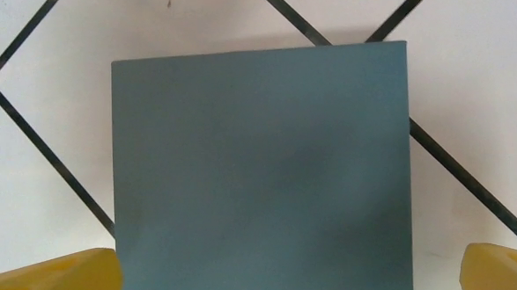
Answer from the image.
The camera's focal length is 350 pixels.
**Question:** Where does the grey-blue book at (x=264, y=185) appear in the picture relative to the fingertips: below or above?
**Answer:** above

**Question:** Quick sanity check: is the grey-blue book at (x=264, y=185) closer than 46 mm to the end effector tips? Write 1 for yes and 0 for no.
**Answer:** 1

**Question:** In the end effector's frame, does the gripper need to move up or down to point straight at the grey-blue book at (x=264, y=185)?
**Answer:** up

